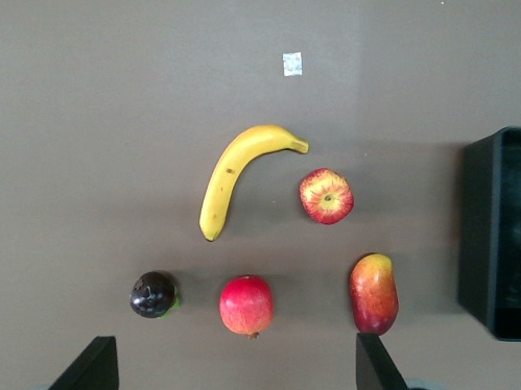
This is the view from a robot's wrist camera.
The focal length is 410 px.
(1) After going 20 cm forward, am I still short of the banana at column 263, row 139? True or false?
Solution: True
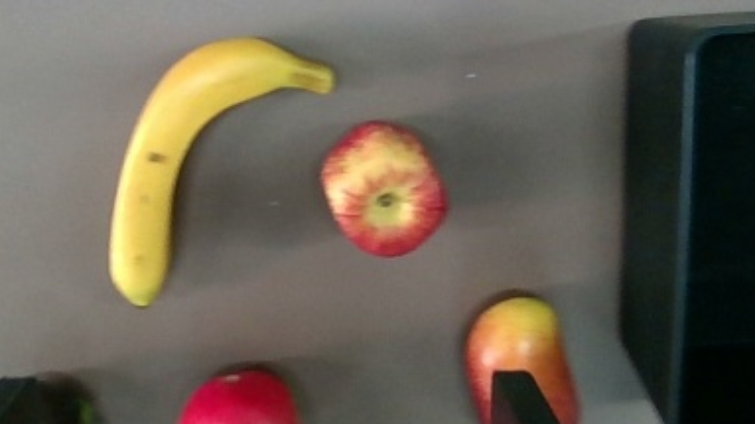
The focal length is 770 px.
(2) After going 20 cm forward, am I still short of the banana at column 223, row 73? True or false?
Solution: True
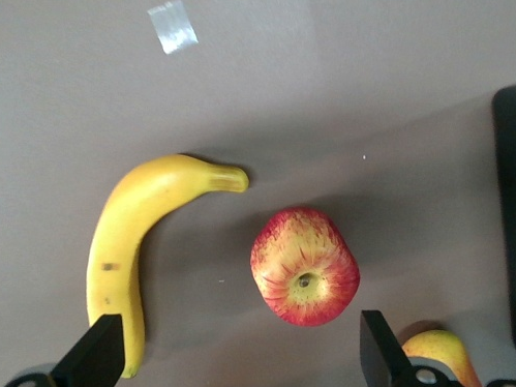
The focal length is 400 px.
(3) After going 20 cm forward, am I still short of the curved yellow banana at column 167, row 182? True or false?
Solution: False
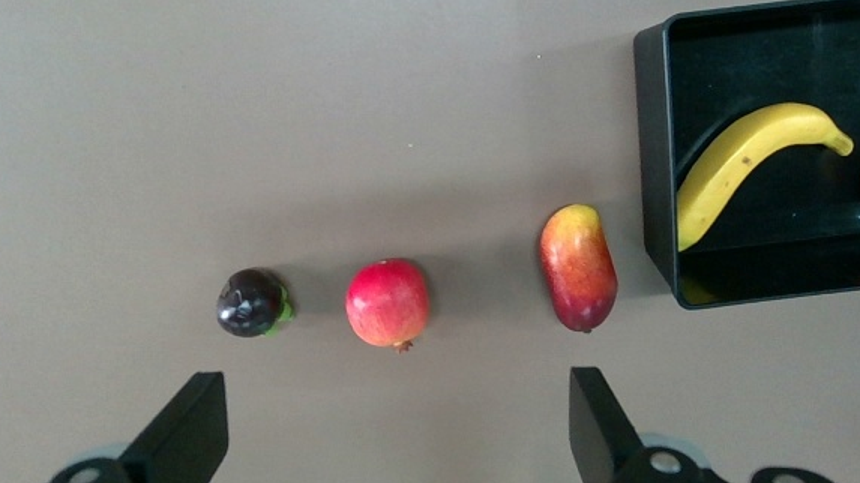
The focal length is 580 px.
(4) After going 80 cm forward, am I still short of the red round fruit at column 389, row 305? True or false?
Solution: False
